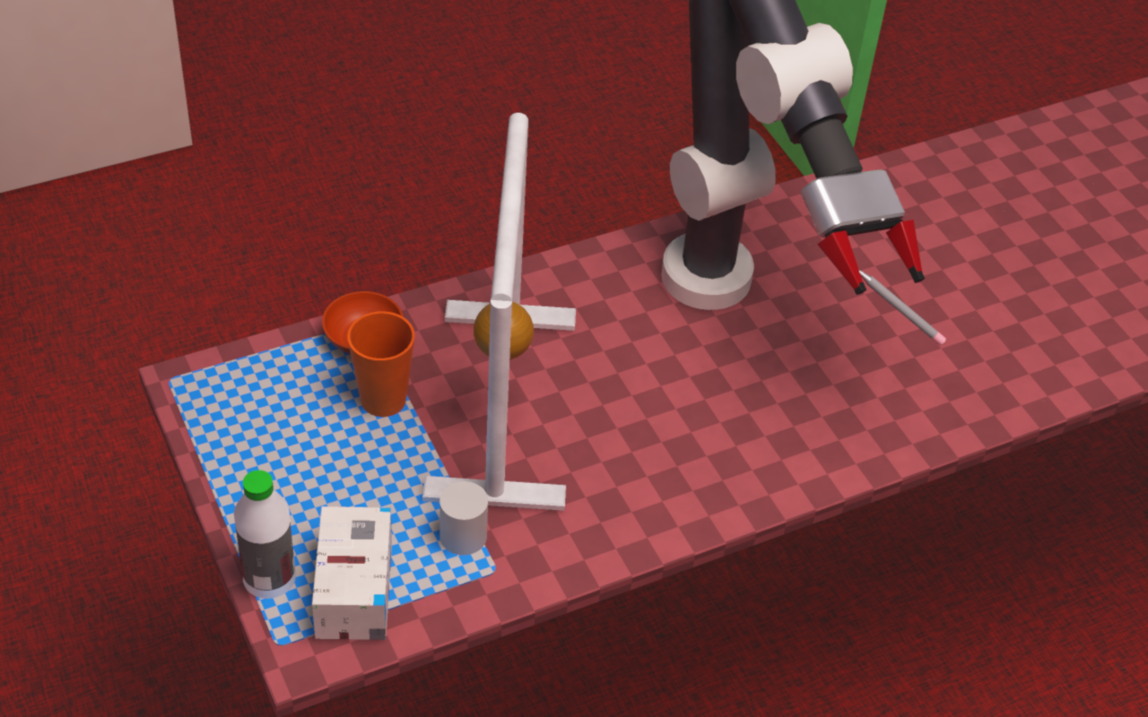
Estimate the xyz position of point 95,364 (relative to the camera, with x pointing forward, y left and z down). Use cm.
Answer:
(317.6, 85.2, 1.0)

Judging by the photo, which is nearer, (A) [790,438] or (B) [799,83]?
(B) [799,83]

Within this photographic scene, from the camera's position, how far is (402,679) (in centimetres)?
277.5

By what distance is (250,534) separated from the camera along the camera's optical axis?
182.9cm

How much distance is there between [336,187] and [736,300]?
1.469 m

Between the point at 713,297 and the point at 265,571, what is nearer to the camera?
the point at 265,571

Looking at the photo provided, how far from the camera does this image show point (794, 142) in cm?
195.6

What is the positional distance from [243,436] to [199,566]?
2.958 ft

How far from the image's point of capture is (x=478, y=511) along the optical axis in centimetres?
192.5

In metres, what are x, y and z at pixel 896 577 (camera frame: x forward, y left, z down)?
(2.958, -0.534, 0.363)

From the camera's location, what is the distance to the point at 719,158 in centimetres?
209.4

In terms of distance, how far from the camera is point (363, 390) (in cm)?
206.0

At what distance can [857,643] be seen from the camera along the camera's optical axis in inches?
112.86

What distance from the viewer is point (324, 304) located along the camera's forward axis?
330.6 centimetres

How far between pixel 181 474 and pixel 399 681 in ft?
2.800

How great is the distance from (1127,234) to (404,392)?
1.005 metres

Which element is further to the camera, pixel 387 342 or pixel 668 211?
pixel 668 211
